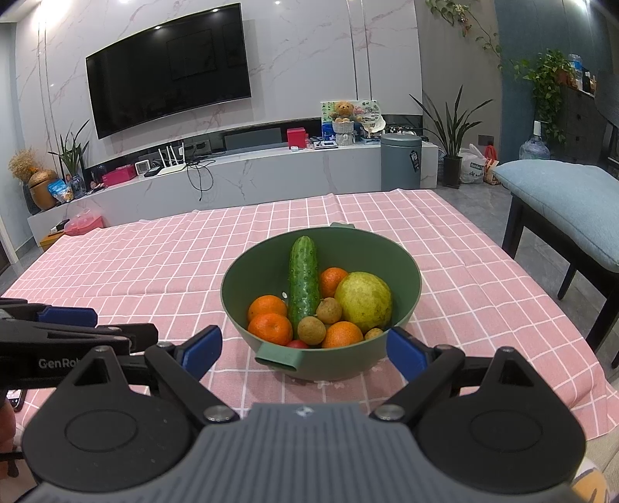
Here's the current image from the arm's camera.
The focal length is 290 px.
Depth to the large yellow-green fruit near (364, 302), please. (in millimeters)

282

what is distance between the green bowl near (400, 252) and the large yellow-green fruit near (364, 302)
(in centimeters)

7.3

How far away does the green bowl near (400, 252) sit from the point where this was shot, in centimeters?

30.8

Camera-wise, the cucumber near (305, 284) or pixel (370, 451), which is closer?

pixel (370, 451)

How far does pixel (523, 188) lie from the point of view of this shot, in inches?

19.5

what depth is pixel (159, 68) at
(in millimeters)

1431

